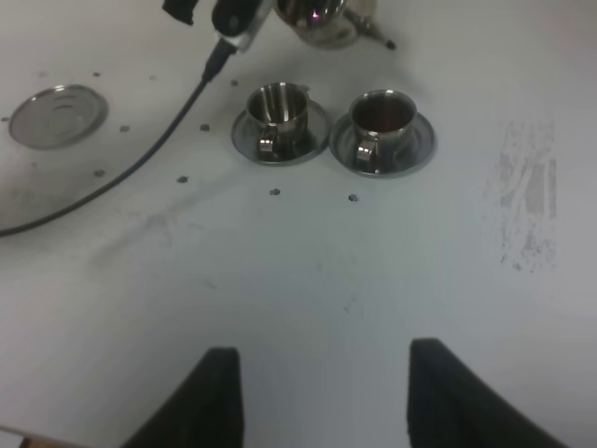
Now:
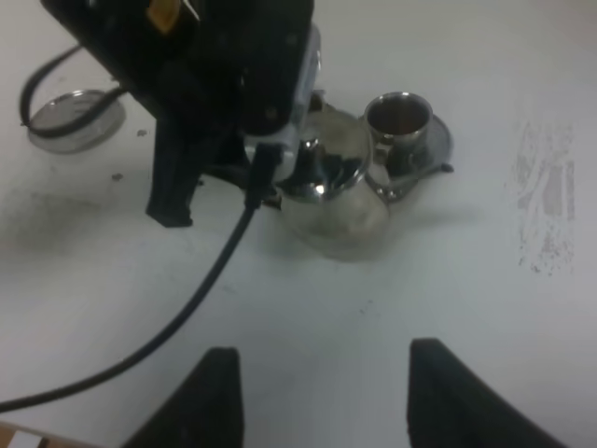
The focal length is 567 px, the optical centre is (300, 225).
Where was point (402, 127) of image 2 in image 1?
[387, 125]
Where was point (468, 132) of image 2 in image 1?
[452, 130]
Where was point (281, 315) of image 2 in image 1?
[264, 312]
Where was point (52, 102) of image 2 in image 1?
[34, 97]
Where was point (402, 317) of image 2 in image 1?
[386, 314]
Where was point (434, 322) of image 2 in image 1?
[417, 319]
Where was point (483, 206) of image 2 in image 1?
[466, 204]
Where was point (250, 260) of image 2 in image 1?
[234, 257]
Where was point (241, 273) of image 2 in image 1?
[224, 269]
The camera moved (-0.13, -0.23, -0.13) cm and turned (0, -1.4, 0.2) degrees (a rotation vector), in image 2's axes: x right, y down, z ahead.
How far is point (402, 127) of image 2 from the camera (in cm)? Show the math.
Match in image 1: (387, 125)
Lens distortion: small
Without the rotation = (387, 125) rotated by (0, 1.4, -0.2) degrees = (401, 124)
Parallax in y = 124 − 127 = -3 px, too small to triangulate
Depth by eye ≈ 50.8 cm
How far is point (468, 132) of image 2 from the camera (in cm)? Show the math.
Match in image 1: (452, 130)
Lens distortion: small
Without the rotation = (452, 130) rotated by (0, 1.4, -0.2) degrees = (467, 129)
Parallax in y = 129 − 132 = -3 px, too small to triangulate
Depth by eye ≈ 52.7 cm
